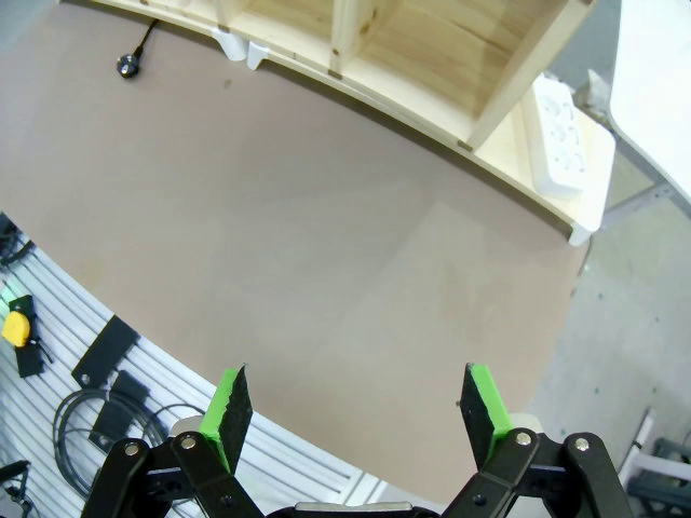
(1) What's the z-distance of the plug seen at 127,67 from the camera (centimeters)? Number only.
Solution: 48.7
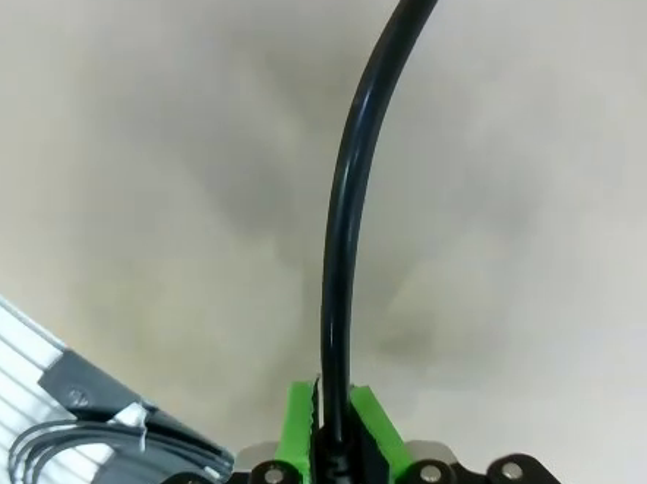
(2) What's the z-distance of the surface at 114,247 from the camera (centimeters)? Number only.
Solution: 16.2
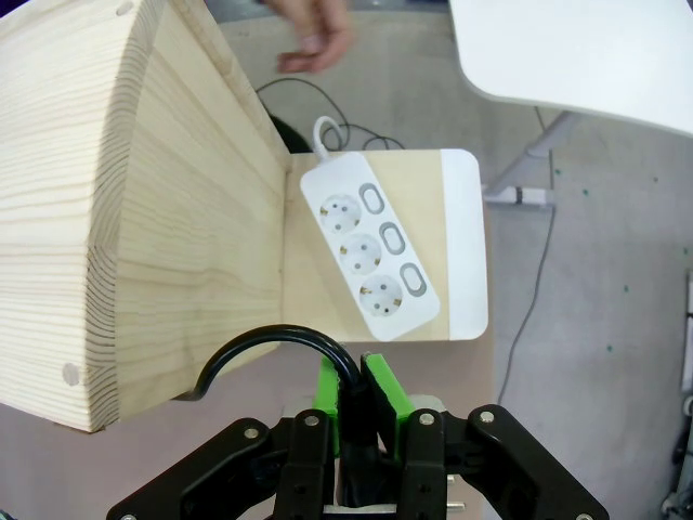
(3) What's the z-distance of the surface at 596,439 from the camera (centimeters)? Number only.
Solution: 120.8
